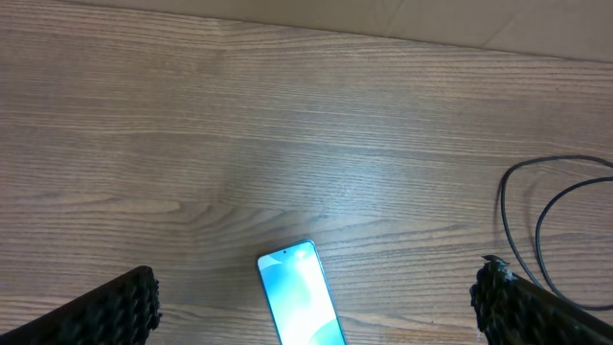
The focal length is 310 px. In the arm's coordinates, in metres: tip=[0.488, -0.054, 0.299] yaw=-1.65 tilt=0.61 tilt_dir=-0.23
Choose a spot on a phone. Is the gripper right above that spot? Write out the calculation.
Phone: pixel (290, 268)
Spot straight below the gripper: (280, 235)
Gap right in the image ≈ 0.013 m
Gap up in the image ≈ -0.040 m
Image right, in the arm's axes = (cos(yaw), sin(yaw)) = (cos(-1.65), sin(-1.65)) = (-0.079, -0.997)
Image up, in the arm's axes = (-sin(yaw), cos(yaw)) = (0.997, -0.079)
Move = gap right × image right + gap up × image up = 0.013 × (-0.079, -0.997) + (-0.040) × (0.997, -0.079) = (-0.041, -0.010) m
New position = tip + move = (0.488, -0.054) + (-0.041, -0.010) = (0.447, -0.064) m
Length of the move = √((-0.041)² + (-0.010)²) = 0.042 m
Lined up (within 0.02 m)? 0.042 ≥ 0.02, so no
